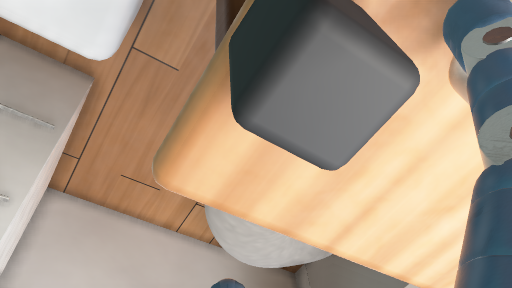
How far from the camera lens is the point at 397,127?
0.973ft

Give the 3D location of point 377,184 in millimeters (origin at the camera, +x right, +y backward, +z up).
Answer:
(98, -328, -33)

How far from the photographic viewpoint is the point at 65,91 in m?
0.958

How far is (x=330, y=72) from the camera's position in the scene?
162mm

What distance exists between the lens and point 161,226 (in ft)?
4.592

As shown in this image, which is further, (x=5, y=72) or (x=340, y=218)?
(x=5, y=72)

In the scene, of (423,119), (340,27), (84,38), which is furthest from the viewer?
(84,38)

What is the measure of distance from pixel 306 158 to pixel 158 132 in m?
1.037

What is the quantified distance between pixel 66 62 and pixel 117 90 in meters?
0.140

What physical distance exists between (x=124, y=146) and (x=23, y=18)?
56.3 cm

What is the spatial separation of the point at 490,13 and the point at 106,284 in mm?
1210

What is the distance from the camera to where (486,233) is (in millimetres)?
62

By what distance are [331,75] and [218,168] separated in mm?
162

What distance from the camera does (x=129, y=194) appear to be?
1306 mm

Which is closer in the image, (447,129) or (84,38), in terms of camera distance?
(447,129)

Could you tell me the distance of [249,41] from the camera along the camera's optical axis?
0.197m

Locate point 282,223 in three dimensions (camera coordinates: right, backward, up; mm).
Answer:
(23, -346, -68)

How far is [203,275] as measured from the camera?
4.400ft

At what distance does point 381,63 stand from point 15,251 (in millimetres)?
1167

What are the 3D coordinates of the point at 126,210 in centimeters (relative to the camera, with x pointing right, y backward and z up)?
(-43.0, -134.5, -22.1)

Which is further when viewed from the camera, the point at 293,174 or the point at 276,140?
the point at 293,174

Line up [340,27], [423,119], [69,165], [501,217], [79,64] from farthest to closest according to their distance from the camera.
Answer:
[69,165]
[79,64]
[423,119]
[340,27]
[501,217]

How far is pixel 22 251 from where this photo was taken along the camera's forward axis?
1.069 m
